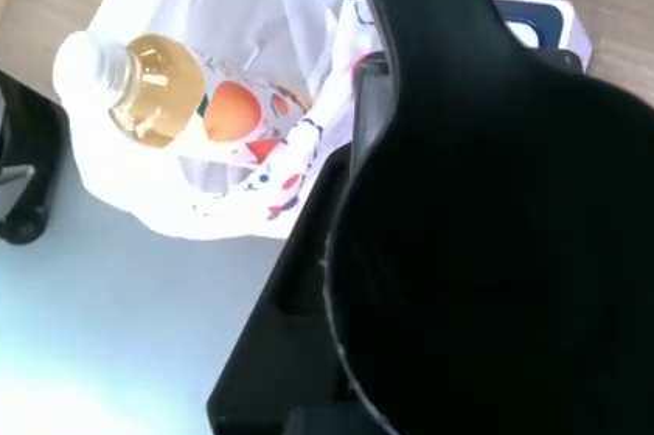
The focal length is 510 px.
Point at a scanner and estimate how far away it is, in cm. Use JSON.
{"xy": [552, 25], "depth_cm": 25.4}
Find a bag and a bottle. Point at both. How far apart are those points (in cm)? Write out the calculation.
Bag: pixel (238, 0), depth ≈ 43.3 cm
Bottle: pixel (151, 84), depth ≈ 27.5 cm
Gap across the image ≈ 10.2 cm
Depth gap = 43.3 − 27.5 = 15.8 cm
Total distance = √(gap across the image² + depth gap²) = √(10.2² + 15.8²) = 18.8 cm
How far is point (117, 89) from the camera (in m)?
0.265
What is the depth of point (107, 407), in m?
1.463
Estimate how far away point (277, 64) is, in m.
0.414
